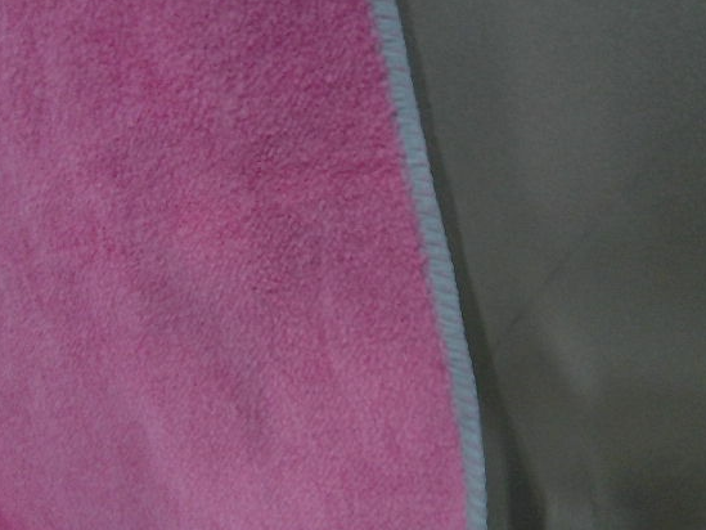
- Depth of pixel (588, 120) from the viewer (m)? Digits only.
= 0.14
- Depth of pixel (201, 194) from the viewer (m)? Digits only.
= 0.18
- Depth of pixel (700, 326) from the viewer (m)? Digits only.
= 0.14
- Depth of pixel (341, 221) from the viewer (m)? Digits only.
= 0.16
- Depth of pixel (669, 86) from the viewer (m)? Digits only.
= 0.13
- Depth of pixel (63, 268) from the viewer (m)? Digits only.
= 0.20
